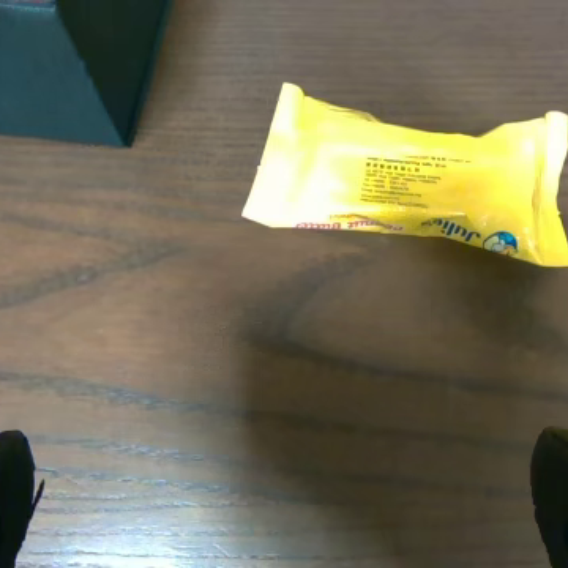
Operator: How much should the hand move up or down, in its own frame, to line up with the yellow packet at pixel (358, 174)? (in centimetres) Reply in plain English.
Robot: In gripper coordinates, the vertical correction needed to align with the yellow packet at pixel (358, 174) is 2.6 centimetres up.
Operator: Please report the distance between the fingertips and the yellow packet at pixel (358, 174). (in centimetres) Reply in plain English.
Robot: The Euclidean distance from the gripper fingertips to the yellow packet is 13.7 centimetres.
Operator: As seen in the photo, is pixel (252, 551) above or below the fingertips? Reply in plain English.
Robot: Pixel (252, 551) appears below the fingertips in the photo.
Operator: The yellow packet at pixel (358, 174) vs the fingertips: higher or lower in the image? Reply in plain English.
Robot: In the image, the yellow packet at pixel (358, 174) appears higher than the fingertips.
